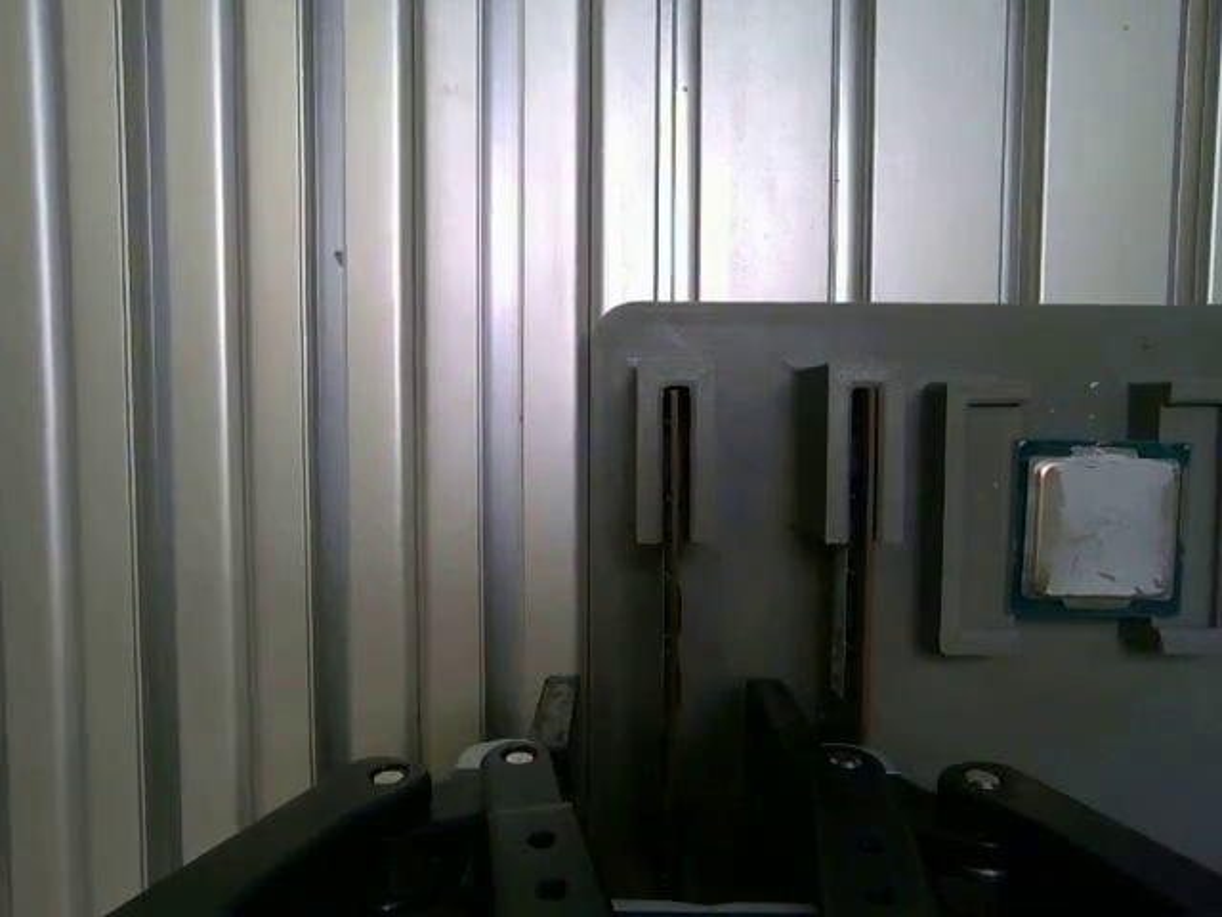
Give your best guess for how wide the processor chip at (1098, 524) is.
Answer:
0.034 m
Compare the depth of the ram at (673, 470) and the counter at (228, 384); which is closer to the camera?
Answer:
the ram
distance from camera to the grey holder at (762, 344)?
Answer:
0.160 m
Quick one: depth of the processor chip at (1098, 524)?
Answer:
0.153 m
